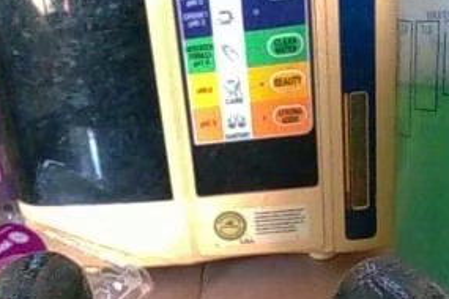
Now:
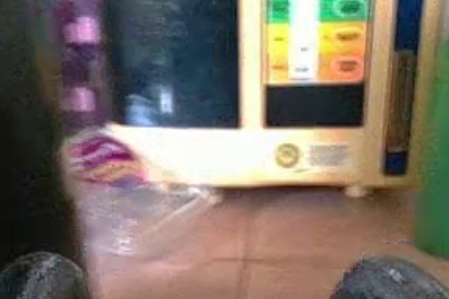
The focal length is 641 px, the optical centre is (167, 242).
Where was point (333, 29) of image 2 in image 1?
[268, 73]
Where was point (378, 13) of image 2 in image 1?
[321, 50]
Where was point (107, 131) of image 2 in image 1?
[16, 214]
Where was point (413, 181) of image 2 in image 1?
[384, 242]
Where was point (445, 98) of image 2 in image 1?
[413, 156]
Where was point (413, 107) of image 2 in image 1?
[375, 158]
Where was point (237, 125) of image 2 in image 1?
[165, 195]
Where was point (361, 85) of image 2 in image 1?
[309, 137]
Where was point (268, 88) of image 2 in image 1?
[198, 150]
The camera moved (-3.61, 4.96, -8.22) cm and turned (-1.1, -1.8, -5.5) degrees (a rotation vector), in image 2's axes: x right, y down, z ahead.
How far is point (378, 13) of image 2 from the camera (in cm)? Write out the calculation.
Same point in image 1: (321, 50)
Lens distortion: small
Corrected for the turn = (321, 50) rotated by (1.1, 1.8, 5.5) degrees = (362, 52)
Parallax in y = 52 - 13 = 39 px
Pixels from centre = 52 - 242 = -190 px
Depth = (focal length * move down - pixels from centre * move ahead) / parallax = (641 * 4.96 - (-190) * (-8.22)) / 39 = (3179.36 - 1561.8) / 39 = 1617.56 / 39 = 41.5 cm
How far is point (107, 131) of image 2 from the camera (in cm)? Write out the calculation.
Same point in image 1: (16, 214)
Lens distortion: small
Corrected for the turn = (16, 214) rotated by (1.1, 1.8, 5.5) degrees = (41, 189)
Parallax in x = 41 - 107 = -66 px
Pixels from centre = 41 - 167 = -126 px
Depth = (focal length * move right - pixels from centre * move ahead) / parallax = (641 * (-3.61) - (-126) * (-8.22)) / (-66) = (-2314.01 - 1035.72) / (-66) = -3349.73 / (-66) = 50.8 cm
